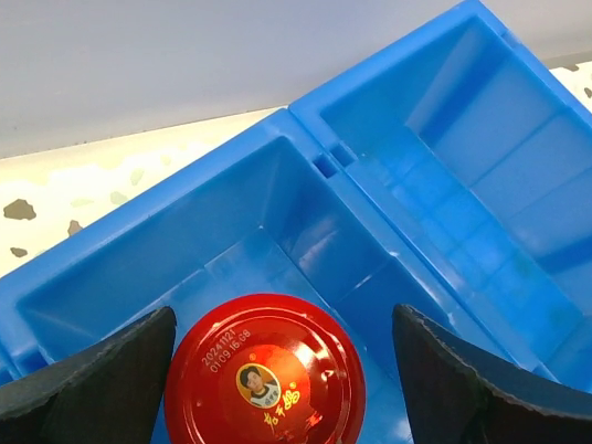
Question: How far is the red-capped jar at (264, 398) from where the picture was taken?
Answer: 5.3 inches.

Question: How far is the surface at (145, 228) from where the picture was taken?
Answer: 7.2 inches.

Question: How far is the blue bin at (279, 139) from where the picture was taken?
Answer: 8.2 inches.

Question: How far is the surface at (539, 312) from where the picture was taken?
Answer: 12.3 inches.

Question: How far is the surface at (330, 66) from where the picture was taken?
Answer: 13.4 inches.

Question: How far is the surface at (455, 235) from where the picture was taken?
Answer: 12.8 inches.

